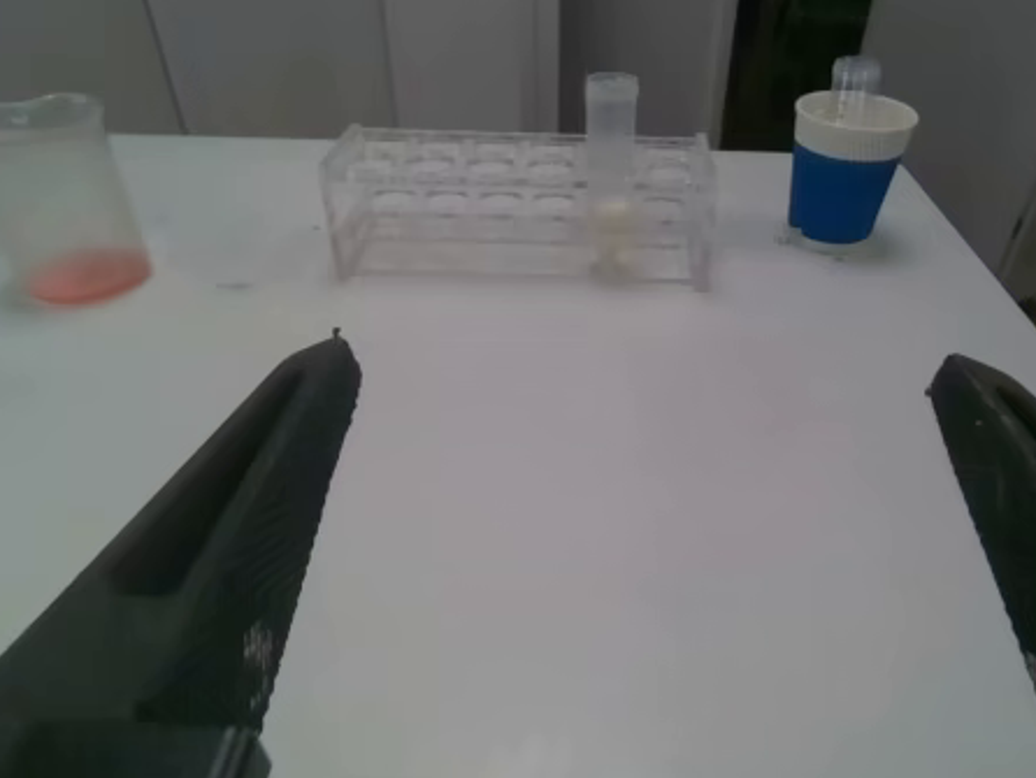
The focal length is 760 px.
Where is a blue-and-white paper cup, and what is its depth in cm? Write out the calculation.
Position in the image: (849, 152)
Opposite edges: (793, 168), (893, 175)
Apparent span = √((893 - 793)² + (175 - 168)²) = 100 px
Real span ≈ 6.4 cm
Depth = focal length · real span / apparent span = 760 · 6.4 / 100 = 48.6 cm
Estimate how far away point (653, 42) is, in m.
1.195
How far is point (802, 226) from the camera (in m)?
0.527
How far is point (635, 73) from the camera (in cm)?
124.2
